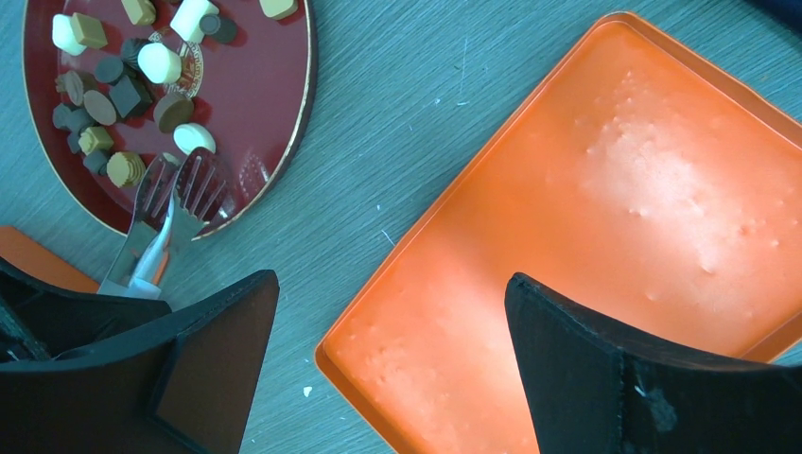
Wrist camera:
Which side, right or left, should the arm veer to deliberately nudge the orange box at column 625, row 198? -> Right
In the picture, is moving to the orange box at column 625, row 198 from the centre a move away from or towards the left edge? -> Away from
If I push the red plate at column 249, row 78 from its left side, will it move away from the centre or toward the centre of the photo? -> Toward the centre
